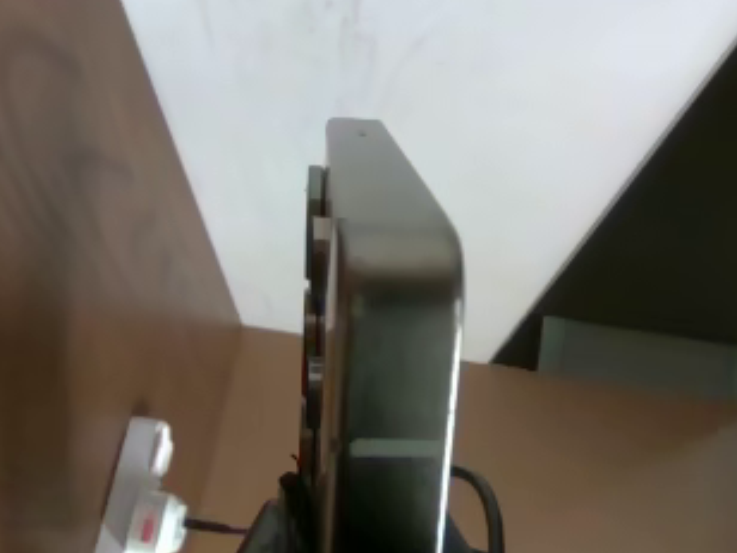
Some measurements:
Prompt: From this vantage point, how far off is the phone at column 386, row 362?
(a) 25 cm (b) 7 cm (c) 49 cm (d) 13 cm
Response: (b)

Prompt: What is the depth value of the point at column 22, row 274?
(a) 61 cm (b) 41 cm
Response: (b)

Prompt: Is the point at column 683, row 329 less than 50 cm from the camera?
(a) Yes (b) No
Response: (b)

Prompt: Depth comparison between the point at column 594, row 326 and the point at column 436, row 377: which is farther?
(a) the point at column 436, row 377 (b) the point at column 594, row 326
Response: (b)

